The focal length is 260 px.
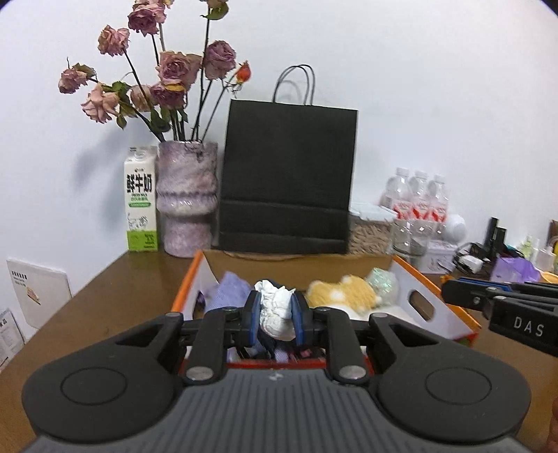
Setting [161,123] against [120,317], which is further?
[161,123]

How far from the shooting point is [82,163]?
57.2 cm

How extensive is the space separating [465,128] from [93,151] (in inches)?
41.61

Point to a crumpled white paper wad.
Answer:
[276, 310]

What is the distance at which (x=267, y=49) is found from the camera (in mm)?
510

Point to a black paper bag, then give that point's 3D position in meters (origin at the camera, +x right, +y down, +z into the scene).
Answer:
(288, 178), at (0.022, -0.107, 0.497)

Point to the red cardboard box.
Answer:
(436, 296)

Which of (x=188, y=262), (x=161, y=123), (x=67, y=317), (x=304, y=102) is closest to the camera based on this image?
(x=67, y=317)

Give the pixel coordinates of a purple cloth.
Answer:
[227, 291]

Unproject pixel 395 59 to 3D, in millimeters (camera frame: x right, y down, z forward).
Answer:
(310, -454, 514)

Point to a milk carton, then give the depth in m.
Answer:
(140, 202), 0.511 m

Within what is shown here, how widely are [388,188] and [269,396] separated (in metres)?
0.634

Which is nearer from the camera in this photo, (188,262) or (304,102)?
(188,262)

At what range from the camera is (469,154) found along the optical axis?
58.8cm

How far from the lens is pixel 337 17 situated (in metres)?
0.479

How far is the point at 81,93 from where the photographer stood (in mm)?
512

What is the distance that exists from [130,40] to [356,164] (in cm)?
69.7

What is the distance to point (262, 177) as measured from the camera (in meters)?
0.496

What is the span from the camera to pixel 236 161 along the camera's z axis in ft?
1.594

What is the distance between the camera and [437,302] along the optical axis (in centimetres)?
29.9

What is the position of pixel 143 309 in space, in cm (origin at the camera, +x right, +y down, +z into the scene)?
(-19.8, 11.3, 33.9)

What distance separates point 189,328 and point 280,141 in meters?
0.446
